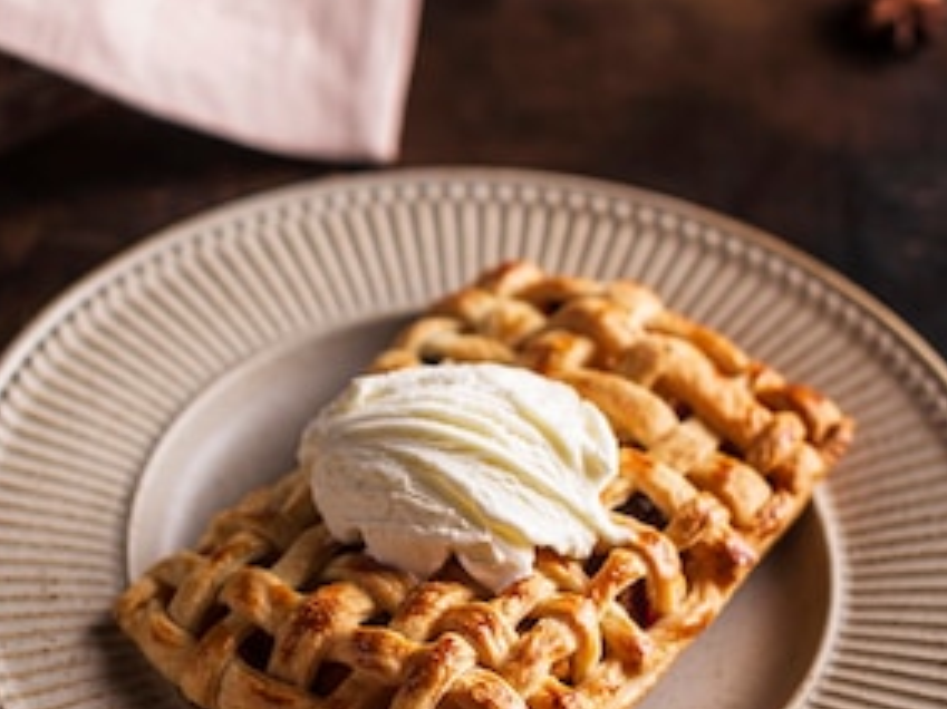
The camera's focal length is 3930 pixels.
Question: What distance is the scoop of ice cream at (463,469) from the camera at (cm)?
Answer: approx. 76.4 centimetres

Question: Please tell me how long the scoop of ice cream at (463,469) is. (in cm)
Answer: approx. 6.1 centimetres

